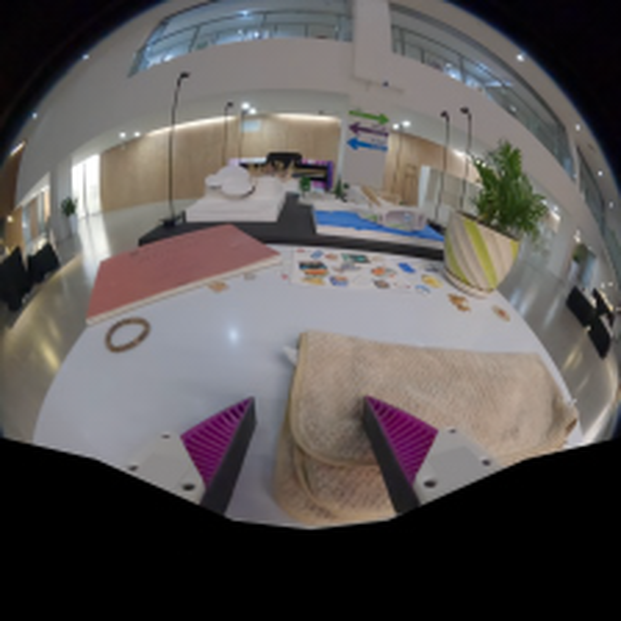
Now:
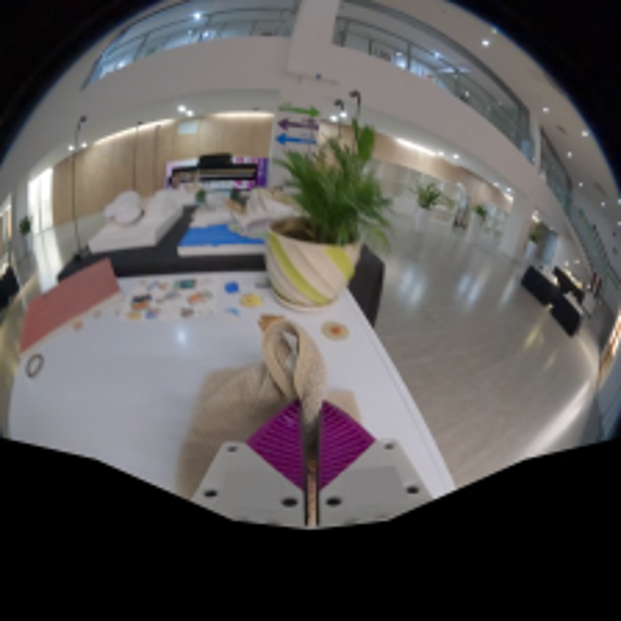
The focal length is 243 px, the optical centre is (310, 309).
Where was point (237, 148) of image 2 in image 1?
[302, 149]
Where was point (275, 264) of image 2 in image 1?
[470, 250]
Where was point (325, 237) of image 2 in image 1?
[505, 232]
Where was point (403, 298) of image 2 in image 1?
hidden
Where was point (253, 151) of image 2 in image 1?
[317, 154]
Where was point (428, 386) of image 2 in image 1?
hidden
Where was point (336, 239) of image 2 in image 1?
[511, 236]
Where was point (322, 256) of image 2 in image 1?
[507, 247]
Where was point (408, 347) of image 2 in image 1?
hidden
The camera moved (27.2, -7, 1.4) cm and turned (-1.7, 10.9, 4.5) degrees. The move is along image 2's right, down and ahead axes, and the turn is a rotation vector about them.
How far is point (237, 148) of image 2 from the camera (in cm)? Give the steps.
Match in image 1: (302, 149)
Lens distortion: too large to triangulate
Depth by eye ≈ 425.1 cm
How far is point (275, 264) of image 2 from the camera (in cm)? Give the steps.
Match in image 1: (470, 250)
Lens distortion: too large to triangulate
Depth by eye ≈ 41.0 cm
